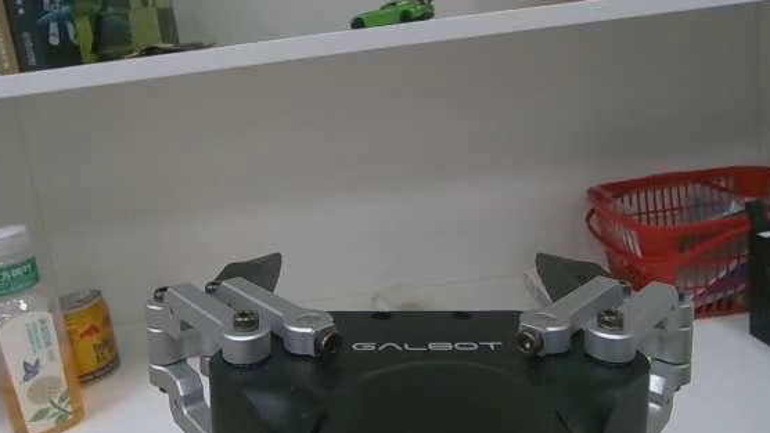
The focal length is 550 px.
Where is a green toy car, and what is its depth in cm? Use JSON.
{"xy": [396, 13], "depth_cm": 49.9}
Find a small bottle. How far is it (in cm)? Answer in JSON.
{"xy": [29, 349], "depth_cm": 50.4}
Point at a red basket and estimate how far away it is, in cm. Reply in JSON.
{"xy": [673, 228], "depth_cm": 54.7}
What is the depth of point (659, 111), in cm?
71.0
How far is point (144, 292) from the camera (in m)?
0.74
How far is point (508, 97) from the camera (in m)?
0.70
